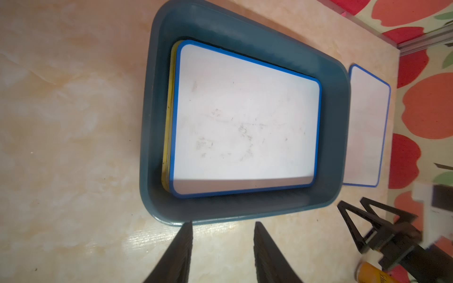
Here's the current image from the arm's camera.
Question: For alignment with the yellow-edged board at (x=167, y=137), would you move the gripper left or right?
Answer: Should be left.

Question: Can you tell how far the yellow-edged board at (x=167, y=137) is from the camera in centimetres?
Answer: Depth: 21.8 centimeters.

